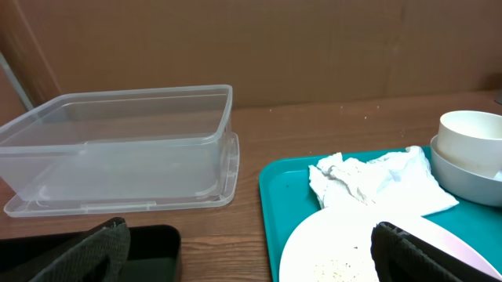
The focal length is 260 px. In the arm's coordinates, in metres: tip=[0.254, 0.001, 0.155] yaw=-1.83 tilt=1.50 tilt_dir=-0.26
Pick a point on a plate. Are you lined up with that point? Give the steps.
Plate: at (332, 234)
Spot straight below the gripper: below the image
Error right in the image ~ 0.078 m
Error up in the image ~ 0.116 m
Image right, in the arm's axes = (cos(yaw), sin(yaw)) = (cos(-1.83), sin(-1.83)) = (-0.256, -0.967)
Image up, in the arm's axes = (-sin(yaw), cos(yaw)) = (0.967, -0.256)
Move = error right * image right + error up * image up = 0.078 * (-0.256, -0.967) + 0.116 * (0.967, -0.256) = (0.092, -0.105) m
Goal = tip + move = (0.254, 0.001) + (0.092, -0.105) = (0.346, -0.104) m
Length of the move = sqrt(0.092**2 + (-0.105)**2) = 0.140 m
Lined up (within 0.02 m)? 0.140 >= 0.02, so no
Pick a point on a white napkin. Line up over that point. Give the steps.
White napkin: at (389, 183)
Spot straight below the gripper: below the image
Error right in the image ~ 0.166 m
Error up in the image ~ 0.184 m
Image right, in the arm's axes = (cos(yaw), sin(yaw)) = (cos(-1.83), sin(-1.83)) = (-0.256, -0.967)
Image up, in the arm's axes = (-sin(yaw), cos(yaw)) = (0.967, -0.256)
Move = error right * image right + error up * image up = 0.166 * (-0.256, -0.967) + 0.184 * (0.967, -0.256) = (0.135, -0.208) m
Goal = tip + move = (0.254, 0.001) + (0.135, -0.208) = (0.389, -0.207) m
Length of the move = sqrt(0.135**2 + (-0.208)**2) = 0.248 m
Lined up to begin with (within 0.02 m)? 0.248 >= 0.02, so no
